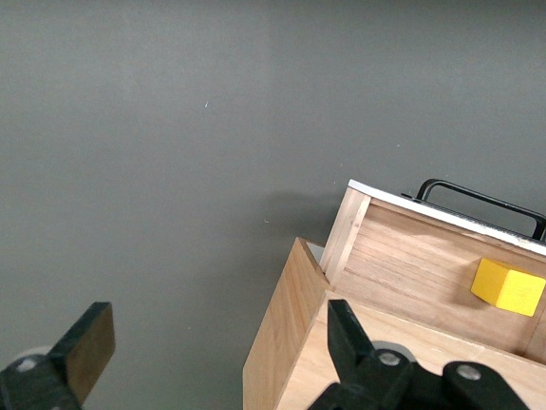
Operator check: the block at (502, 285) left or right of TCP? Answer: Right, I think.
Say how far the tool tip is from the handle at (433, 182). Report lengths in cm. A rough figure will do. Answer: About 41cm straight-line.
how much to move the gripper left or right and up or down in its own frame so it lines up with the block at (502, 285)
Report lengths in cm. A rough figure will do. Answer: The gripper should go 33cm right and 9cm down.
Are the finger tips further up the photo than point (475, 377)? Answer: Yes.
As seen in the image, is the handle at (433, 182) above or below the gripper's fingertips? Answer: In the image, the handle at (433, 182) is above the gripper's fingertips.
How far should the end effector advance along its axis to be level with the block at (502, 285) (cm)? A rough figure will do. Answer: 28cm ahead.
